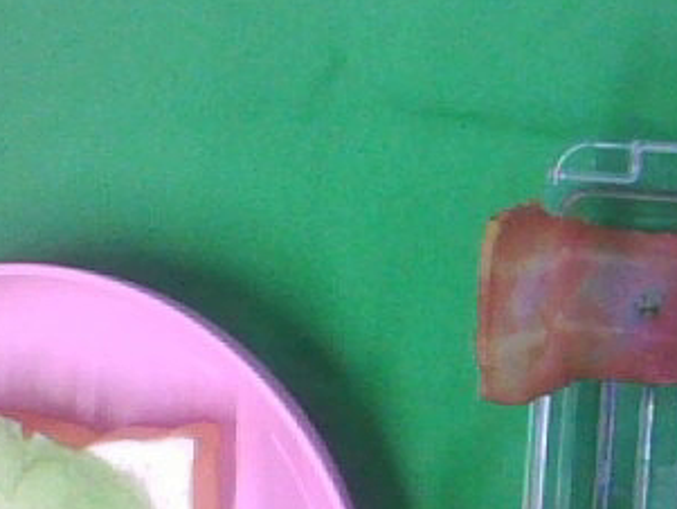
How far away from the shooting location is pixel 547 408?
1.070 ft

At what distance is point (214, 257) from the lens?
0.36m

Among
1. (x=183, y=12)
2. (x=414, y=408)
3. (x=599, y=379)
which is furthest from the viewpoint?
(x=183, y=12)

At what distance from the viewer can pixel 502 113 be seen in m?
0.34

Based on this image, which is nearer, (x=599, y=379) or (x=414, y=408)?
(x=599, y=379)

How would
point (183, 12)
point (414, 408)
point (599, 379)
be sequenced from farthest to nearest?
1. point (183, 12)
2. point (414, 408)
3. point (599, 379)

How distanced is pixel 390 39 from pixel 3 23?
0.13 meters

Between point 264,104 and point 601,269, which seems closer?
point 601,269

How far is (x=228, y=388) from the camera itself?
1.130ft

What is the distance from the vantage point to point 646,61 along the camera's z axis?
1.067 ft

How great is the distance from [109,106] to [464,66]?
0.12 m

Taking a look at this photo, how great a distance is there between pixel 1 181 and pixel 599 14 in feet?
0.66

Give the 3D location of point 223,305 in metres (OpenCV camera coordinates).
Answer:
(-0.036, 0.016, 0.356)

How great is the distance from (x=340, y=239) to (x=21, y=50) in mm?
128

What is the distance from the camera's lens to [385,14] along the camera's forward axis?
34.6 centimetres

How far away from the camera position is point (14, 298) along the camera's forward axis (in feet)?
1.16

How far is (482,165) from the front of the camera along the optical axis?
336 millimetres

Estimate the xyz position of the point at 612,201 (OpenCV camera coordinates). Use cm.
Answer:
(8.0, -1.5, 32.8)

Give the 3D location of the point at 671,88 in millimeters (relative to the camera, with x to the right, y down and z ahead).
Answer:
(96, -48, 323)

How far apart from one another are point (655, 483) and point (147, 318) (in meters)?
0.16

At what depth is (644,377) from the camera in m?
0.32

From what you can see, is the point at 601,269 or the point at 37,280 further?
the point at 37,280

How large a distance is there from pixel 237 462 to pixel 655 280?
137mm
